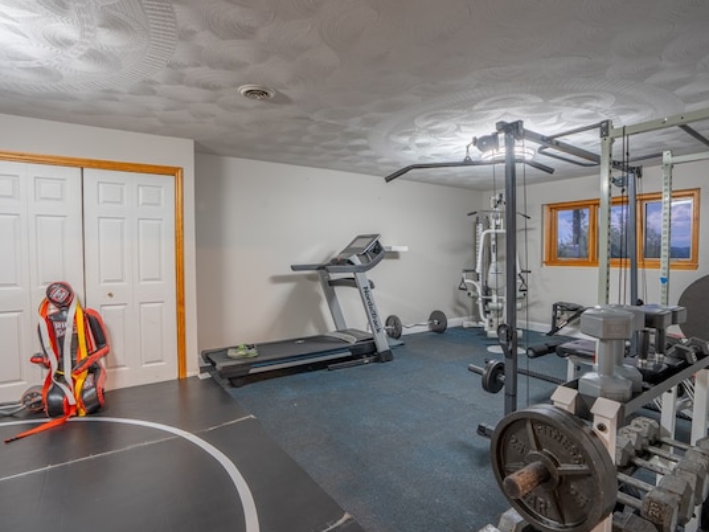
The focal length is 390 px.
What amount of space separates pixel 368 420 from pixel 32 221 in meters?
3.17

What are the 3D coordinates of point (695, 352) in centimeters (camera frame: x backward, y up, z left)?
(-144, -32, -127)

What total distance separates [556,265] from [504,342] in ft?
13.0

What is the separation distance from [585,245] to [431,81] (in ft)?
14.1

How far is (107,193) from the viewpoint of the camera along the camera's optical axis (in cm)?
355

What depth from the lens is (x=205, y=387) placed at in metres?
3.68

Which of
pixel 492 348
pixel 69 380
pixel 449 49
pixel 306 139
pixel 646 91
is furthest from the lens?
pixel 492 348

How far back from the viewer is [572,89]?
2.57 metres

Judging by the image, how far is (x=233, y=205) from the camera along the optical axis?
180 inches

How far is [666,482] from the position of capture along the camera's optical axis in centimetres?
114

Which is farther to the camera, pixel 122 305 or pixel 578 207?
pixel 578 207

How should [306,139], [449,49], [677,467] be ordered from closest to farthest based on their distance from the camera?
[677,467] → [449,49] → [306,139]

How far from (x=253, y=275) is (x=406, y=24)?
3446 millimetres

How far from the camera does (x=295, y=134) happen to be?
3.62 metres

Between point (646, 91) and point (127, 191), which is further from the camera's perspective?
point (127, 191)

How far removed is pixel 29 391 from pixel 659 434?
4.12m

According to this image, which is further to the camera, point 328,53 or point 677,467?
point 328,53

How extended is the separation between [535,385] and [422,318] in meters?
2.68

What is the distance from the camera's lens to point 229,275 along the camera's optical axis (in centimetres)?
457

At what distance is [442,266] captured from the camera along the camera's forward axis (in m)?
6.48

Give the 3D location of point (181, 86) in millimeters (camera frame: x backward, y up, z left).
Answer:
(-2573, 1165, 1121)

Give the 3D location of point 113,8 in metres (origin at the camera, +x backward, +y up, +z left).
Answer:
(-1.77, 1.15, 1.07)

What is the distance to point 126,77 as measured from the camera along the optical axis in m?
2.44
